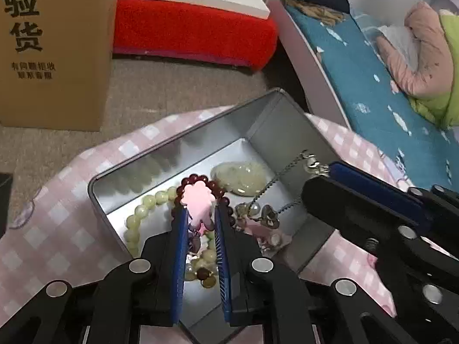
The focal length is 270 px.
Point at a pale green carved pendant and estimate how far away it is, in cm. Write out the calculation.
Location: (240, 177)
Endpoints: (241, 161), (241, 196)
Apparent span = 196 − 161 = 35 px
Physical span ≈ 2.9 cm
Depth = focal length × physical span / apparent span = 270 × 2.9 / 35 = 22.4 cm
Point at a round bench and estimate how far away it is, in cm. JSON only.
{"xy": [39, 240], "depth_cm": 14.9}
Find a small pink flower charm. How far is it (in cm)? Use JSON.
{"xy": [198, 199], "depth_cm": 13.6}
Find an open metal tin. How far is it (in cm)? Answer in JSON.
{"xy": [273, 123], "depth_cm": 20.1}
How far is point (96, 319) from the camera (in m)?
0.056
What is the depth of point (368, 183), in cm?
10.4
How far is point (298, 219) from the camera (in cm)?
20.7
